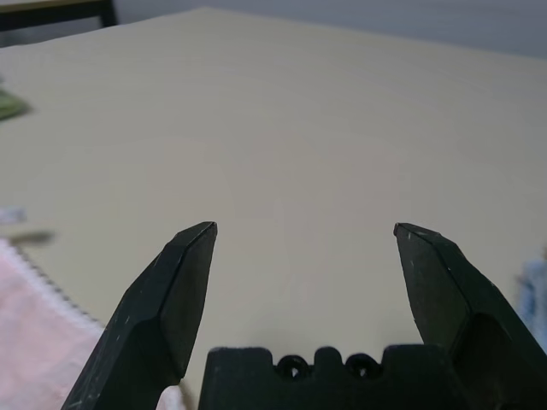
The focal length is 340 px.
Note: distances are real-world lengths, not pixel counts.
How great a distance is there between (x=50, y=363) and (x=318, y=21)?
42.48 inches

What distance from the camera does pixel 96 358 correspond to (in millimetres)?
68

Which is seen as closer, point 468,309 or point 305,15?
point 468,309

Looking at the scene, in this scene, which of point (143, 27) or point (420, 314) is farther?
point (143, 27)

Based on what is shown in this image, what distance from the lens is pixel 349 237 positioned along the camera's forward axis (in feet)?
0.922

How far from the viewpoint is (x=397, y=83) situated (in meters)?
0.596

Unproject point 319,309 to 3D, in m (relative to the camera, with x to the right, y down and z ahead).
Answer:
(0.032, 0.069, 0.225)

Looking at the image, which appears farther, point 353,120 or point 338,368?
point 353,120

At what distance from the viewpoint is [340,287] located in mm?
240

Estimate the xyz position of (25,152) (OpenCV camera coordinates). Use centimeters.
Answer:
(-26.2, -5.8, 35.6)

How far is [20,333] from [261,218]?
0.181 m

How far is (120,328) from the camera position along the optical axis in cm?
7.3

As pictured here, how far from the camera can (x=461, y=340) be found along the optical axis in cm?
8.1

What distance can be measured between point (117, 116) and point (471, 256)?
0.426m

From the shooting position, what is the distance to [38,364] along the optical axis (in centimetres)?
18.2

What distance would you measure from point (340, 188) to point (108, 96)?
0.366m

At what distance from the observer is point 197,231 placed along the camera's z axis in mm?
112

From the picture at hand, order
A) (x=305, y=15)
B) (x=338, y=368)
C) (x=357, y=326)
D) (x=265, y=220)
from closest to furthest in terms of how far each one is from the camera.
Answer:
(x=338, y=368)
(x=357, y=326)
(x=265, y=220)
(x=305, y=15)

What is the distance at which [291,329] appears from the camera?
213 millimetres

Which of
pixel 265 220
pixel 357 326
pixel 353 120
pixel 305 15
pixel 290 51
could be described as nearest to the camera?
pixel 357 326

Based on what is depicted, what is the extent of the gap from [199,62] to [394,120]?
0.374m

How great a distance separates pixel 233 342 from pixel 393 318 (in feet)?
0.347

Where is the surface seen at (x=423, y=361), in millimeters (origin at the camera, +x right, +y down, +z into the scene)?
(28, 28, 62)
